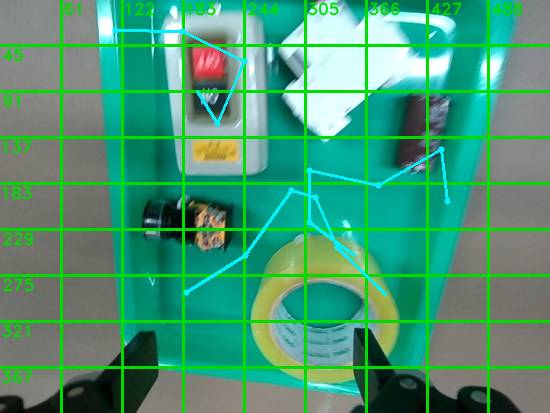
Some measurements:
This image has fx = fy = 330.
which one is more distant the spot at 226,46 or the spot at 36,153 It would be the spot at 36,153.
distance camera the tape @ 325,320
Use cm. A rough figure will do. Approximately 31 cm.
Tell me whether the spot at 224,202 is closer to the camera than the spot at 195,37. no
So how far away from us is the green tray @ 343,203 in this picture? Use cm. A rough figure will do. Close to 27 cm.
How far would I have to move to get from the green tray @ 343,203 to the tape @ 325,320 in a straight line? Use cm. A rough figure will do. About 12 cm.
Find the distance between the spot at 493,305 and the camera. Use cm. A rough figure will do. Maybe 29 cm.
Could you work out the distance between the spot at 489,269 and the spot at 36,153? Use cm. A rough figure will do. It comes to 40 cm.
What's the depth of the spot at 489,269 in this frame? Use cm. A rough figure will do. It's about 28 cm away.
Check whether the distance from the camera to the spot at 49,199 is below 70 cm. yes
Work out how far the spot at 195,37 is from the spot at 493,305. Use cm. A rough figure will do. About 32 cm apart.
